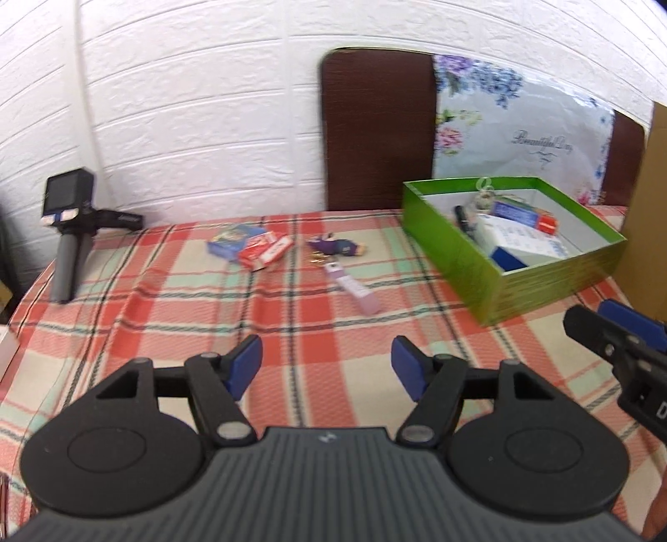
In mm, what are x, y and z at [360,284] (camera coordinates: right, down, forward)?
(35, 15, 312)

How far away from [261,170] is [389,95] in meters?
0.219

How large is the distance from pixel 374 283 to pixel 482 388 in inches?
9.76

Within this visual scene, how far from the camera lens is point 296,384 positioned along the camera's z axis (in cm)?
23.9

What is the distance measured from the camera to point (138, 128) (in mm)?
374

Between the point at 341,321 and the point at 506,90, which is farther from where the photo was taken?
the point at 506,90

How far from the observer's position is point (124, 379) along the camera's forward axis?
3.00 inches

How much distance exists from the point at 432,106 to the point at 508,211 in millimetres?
190

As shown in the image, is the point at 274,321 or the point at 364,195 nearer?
the point at 274,321

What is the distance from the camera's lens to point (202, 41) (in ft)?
1.039

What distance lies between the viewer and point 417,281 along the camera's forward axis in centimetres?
33.2

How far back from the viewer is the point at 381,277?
13.41 inches

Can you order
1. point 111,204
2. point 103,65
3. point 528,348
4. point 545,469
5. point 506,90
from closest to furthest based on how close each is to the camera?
point 545,469 < point 528,348 < point 103,65 < point 506,90 < point 111,204

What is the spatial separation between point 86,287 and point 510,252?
1.680 feet

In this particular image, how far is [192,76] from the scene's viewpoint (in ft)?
1.135

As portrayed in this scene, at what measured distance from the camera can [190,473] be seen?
4.5 centimetres

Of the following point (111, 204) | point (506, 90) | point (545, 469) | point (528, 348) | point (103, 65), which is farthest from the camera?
point (111, 204)

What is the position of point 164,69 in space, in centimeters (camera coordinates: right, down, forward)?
(-23.0, -28.5, 33.0)

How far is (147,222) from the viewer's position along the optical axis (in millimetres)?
468

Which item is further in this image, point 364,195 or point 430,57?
point 364,195

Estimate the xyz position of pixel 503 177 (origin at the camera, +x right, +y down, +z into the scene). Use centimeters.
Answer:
(28.0, -14.6, 41.9)

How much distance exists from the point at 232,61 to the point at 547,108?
0.520 m

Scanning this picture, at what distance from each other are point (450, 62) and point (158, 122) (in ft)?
1.435
